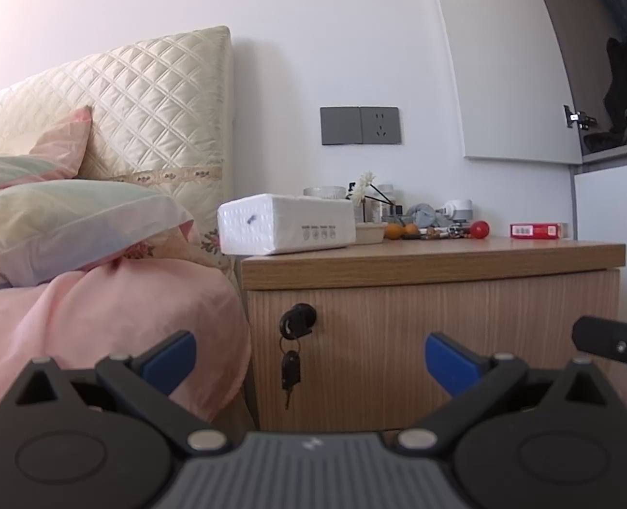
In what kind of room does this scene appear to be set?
The scene appears to be set in a bedroom.

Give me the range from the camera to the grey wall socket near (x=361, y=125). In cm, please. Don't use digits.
seventy-two centimetres

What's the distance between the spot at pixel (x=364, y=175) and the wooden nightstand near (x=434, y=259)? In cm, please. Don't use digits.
thirty-seven centimetres

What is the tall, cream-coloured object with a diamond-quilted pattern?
A padded headboard.

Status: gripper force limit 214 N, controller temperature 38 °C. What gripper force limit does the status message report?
214 N.

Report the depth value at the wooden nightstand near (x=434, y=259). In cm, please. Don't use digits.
twenty-eight centimetres

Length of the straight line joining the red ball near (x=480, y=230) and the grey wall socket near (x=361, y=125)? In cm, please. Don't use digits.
thirty-five centimetres

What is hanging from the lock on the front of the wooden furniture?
A key with a black head is hanging from the lock.

